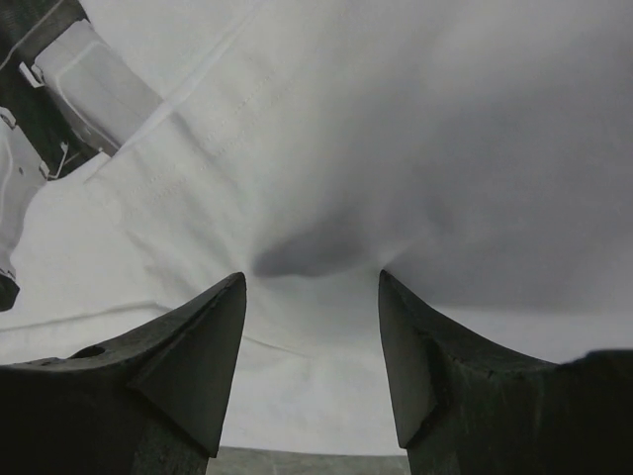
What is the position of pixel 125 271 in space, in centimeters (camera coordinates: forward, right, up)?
(18.6, -9.6, -1.7)

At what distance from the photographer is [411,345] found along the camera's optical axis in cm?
9.2

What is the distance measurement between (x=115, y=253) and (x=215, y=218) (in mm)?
62

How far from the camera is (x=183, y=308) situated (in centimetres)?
10.7

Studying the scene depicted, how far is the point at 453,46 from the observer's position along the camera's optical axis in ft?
0.34

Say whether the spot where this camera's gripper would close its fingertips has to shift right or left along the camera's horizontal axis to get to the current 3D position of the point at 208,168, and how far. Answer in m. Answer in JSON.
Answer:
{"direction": "left", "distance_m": 0.038}

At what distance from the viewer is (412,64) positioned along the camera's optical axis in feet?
0.36

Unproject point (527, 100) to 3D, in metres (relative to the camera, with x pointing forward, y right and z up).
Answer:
(0.106, 0.056, 0.037)

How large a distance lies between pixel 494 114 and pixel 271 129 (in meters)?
0.07

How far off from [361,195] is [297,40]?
52mm

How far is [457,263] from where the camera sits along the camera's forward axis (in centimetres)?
13.8

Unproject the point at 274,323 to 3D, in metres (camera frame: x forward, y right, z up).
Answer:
(0.177, -0.023, -0.040)

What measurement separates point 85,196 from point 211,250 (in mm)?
61

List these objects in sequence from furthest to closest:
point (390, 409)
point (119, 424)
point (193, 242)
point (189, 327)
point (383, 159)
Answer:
point (390, 409) → point (193, 242) → point (383, 159) → point (189, 327) → point (119, 424)

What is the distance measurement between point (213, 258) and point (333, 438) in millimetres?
125

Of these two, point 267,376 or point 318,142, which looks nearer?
point 318,142

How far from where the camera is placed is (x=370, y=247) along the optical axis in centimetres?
14.4

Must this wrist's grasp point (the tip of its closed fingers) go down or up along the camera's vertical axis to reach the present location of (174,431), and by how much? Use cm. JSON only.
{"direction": "down", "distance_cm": 2.3}

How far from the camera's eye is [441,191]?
0.412 ft

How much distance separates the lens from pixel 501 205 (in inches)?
4.84

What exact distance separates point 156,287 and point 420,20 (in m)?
0.16

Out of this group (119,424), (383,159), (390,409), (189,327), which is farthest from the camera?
(390,409)

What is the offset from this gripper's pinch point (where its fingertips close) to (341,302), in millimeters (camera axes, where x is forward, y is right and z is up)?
(12, 12, -9)

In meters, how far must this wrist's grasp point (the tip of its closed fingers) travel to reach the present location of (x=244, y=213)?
0.04

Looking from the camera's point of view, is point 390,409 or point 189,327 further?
point 390,409

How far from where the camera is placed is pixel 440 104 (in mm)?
112

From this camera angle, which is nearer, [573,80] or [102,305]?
[573,80]
